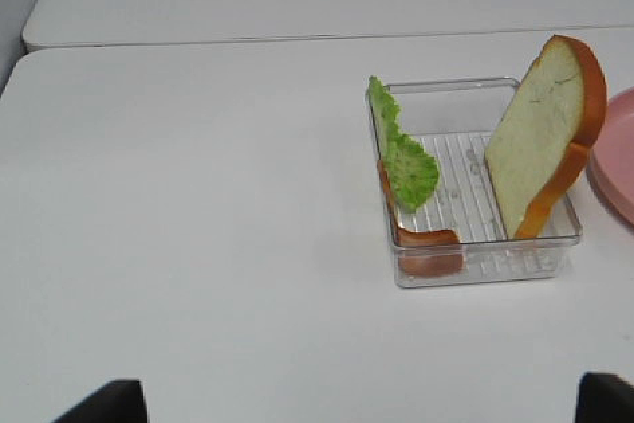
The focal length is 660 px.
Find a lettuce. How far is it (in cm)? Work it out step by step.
Pixel: (410, 169)
Endpoints: (384, 86), (423, 204)
Span in pixels = √((423 - 384)² + (204 - 86)²) = 124 px
Real span ≈ 9.8 cm
Depth = focal length · real span / span in pixels = 660 · 9.8 / 124 = 52.2 cm
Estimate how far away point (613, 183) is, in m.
0.52
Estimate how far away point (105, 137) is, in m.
0.59
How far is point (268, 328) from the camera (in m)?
0.46
